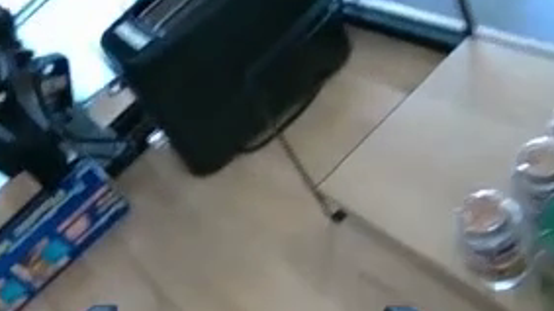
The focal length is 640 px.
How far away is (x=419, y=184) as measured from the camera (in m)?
0.515

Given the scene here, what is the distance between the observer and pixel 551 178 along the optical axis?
0.387m

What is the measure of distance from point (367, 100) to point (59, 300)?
397mm

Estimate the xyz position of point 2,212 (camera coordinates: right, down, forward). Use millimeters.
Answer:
(-377, 76, 828)

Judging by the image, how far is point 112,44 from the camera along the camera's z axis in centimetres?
65.6

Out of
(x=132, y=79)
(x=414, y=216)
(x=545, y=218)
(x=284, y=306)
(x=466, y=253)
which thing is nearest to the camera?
(x=545, y=218)

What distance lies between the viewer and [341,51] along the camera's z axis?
28.52 inches

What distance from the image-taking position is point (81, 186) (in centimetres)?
69.2

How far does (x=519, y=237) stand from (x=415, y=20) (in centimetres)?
33.0

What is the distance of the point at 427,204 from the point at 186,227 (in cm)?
27.0

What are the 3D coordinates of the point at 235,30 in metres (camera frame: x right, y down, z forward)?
(-0.043, -0.122, 0.641)

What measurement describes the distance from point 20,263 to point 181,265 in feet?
0.633

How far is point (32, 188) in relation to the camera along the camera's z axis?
0.832 m

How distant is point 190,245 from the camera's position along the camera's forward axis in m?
0.644

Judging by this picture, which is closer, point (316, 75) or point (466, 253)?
point (466, 253)

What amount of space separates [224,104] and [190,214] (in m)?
0.122

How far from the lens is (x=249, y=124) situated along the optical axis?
0.694m

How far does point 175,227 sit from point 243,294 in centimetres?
13.7

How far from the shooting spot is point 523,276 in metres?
0.429

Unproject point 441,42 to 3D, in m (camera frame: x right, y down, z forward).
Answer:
(0.158, -0.110, 0.664)

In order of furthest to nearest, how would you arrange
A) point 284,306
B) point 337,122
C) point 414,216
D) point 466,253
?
point 337,122
point 284,306
point 414,216
point 466,253

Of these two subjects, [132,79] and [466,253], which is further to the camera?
[132,79]
